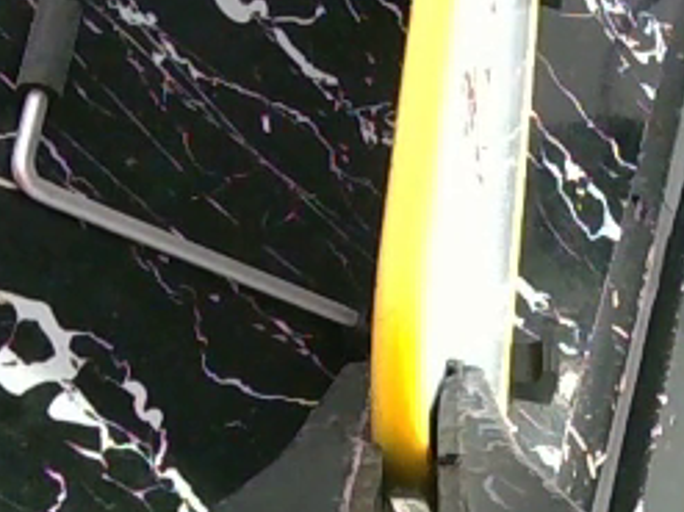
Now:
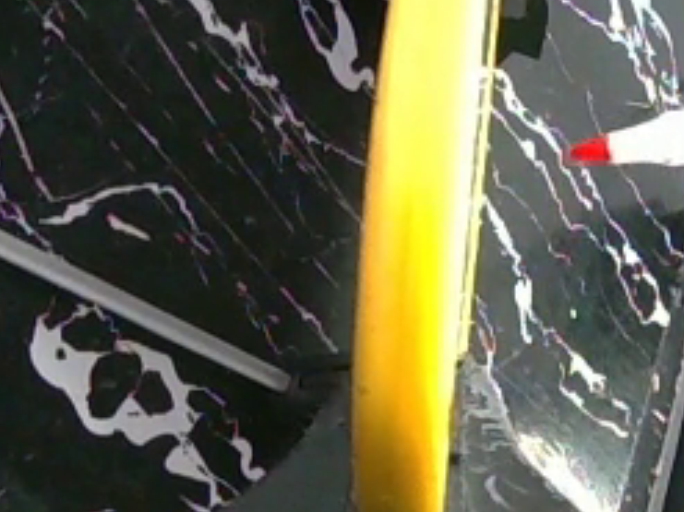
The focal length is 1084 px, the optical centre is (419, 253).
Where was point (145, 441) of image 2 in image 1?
[24, 390]
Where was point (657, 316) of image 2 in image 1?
[607, 230]
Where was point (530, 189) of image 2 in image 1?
hidden
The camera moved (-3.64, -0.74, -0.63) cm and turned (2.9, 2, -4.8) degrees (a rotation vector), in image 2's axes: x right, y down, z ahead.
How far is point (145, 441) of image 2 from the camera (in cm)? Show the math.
In image 1: (24, 390)
Lens distortion: small
Corrected for the turn = (24, 390) rotated by (-2.9, -2, 4.8) degrees = (-35, 412)
Parallax in x = -35 - 145 = -180 px
Pixels from centre = -35 - 419 = -454 px
Depth = (focal length × move right - pixels from centre × move ahead) / parallax = (1084 × (-3.64) - (-454) × (-0.63)) / (-180) = (-3945.76 - 286.02) / (-180) = -4231.78 / (-180) = 23.5 cm
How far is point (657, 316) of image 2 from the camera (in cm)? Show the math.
In image 1: (607, 230)
Lens distortion: small
Corrected for the turn = (607, 230) rotated by (-2.9, -2, 4.8) degrees = (567, 299)
Parallax in x = 567 - 657 = -90 px
Pixels from centre = 567 - 419 = 148 px
Depth = (focal length × move right - pixels from centre × move ahead) / parallax = (1084 × (-3.64) - 148 × (-0.63)) / (-90) = (-3945.76 - (-93.24)) / (-90) = -3852.52 / (-90) = 42.8 cm
